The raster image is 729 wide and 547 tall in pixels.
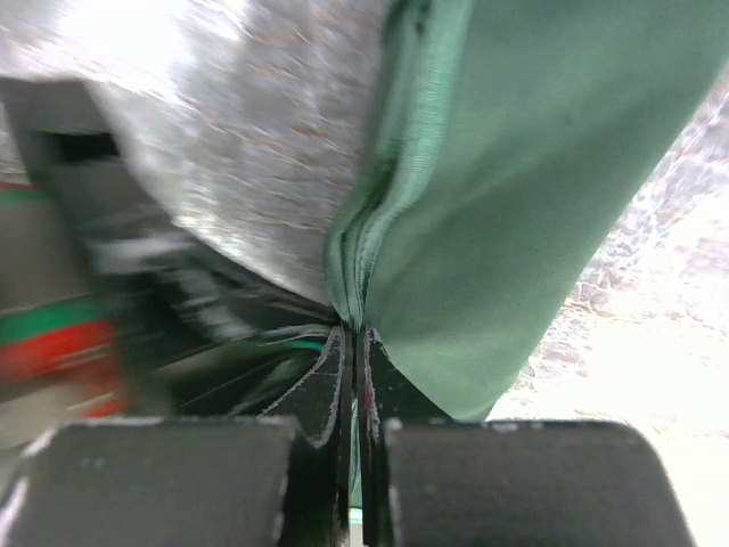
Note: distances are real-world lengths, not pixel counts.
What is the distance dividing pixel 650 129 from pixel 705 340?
3.14 inches

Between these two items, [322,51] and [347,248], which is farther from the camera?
[347,248]

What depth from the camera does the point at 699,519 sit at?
19.3cm

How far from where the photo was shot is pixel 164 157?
0.522 ft

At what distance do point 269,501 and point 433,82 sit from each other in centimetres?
12.4

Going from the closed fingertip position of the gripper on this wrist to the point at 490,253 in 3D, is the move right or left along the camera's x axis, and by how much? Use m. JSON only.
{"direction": "right", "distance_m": 0.045}

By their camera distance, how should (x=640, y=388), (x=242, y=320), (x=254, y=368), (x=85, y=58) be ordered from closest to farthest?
(x=242, y=320), (x=254, y=368), (x=85, y=58), (x=640, y=388)

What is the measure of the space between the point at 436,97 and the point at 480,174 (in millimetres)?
27

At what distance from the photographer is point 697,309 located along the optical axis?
0.15 meters

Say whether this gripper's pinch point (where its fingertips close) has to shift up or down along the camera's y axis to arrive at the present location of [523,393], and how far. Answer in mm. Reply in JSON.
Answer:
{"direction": "down", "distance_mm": 27}

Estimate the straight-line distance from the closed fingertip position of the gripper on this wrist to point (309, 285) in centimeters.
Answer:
3.5

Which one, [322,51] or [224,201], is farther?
[224,201]

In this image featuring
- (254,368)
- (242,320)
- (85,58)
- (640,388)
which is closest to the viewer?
(242,320)

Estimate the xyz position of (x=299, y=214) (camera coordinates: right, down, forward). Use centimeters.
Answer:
(-2.3, -2.1, 16.0)

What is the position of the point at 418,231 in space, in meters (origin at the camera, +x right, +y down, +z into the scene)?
(0.019, -0.014, 0.151)

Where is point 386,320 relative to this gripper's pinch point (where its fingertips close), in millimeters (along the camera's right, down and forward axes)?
(11, -4, 15)

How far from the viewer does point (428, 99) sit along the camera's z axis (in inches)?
5.14

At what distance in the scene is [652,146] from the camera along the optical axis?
0.13 meters

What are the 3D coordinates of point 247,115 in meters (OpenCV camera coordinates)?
(-0.038, -0.052, 0.146)

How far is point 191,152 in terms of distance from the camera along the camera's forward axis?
6.14 inches

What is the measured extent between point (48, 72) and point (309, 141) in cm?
9.5

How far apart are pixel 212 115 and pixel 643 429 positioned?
7.92 inches

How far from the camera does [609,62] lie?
12.0cm

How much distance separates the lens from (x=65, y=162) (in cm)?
7.6

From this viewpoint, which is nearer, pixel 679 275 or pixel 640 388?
pixel 679 275

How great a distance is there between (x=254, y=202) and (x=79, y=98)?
0.262ft

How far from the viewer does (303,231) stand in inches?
6.41
